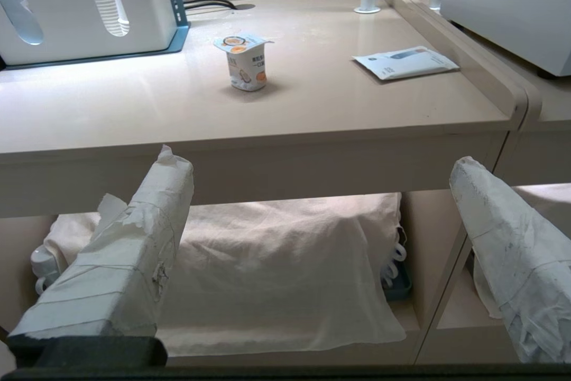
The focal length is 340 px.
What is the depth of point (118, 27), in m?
0.574
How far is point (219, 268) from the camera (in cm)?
69.5
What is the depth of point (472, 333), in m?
0.732
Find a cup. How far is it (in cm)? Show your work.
Pixel: (245, 62)
Edge pixels: (239, 89), (240, 34)
Size in the image = √((240 - 239)² + (89 - 34)²) = 55 px
Actual size ≈ 7.1 cm
Distance = focal length · actual size / size in the image = 340 · 7.1 / 55 = 43.9 cm
